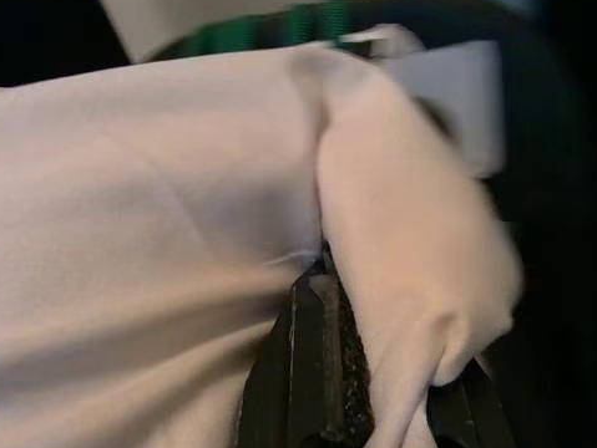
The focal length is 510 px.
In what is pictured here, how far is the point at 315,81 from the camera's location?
0.115m

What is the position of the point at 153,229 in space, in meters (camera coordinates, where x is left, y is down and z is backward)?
(0.026, 0.001, -0.090)

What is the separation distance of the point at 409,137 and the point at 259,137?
0.031 metres

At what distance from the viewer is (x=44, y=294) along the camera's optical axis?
0.078m

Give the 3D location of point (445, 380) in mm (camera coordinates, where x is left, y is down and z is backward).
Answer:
(-20, 21, -67)

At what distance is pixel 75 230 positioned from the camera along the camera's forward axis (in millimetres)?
84

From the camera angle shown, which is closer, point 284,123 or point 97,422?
point 97,422

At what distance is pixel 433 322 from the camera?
0.225 feet

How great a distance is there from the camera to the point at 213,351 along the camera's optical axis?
8.5cm

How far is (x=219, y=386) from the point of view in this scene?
80mm

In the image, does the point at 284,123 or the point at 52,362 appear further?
the point at 284,123

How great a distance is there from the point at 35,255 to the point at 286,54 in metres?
0.068

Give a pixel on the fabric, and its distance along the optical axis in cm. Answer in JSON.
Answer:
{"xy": [403, 247], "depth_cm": 8.3}

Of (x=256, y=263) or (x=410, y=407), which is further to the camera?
(x=256, y=263)

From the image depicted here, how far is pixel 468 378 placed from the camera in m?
0.071

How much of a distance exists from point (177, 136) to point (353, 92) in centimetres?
4.2

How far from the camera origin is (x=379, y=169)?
0.099 metres
